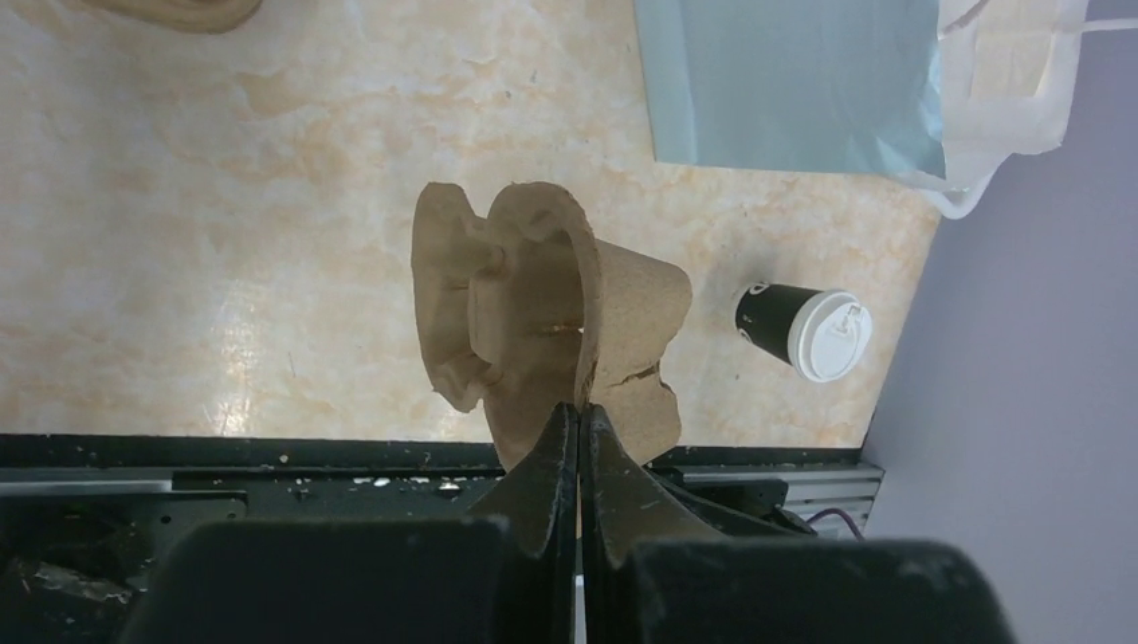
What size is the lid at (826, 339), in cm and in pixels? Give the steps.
Physical size: about 8.7 cm
Edges: (804, 376), (853, 295)
Size in the image = sqrt((853 - 804)^2 + (376 - 295)^2) = 95 px
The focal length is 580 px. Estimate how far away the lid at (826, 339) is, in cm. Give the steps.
Distance from the camera = focal length * physical size / size in the image = 580 * 8.7 / 95 = 53.1 cm
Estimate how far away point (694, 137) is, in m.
0.471
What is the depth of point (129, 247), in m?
0.362
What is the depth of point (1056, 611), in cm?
66.7
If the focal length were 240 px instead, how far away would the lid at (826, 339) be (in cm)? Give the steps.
Distance from the camera = focal length * physical size / size in the image = 240 * 8.7 / 95 = 22.0 cm
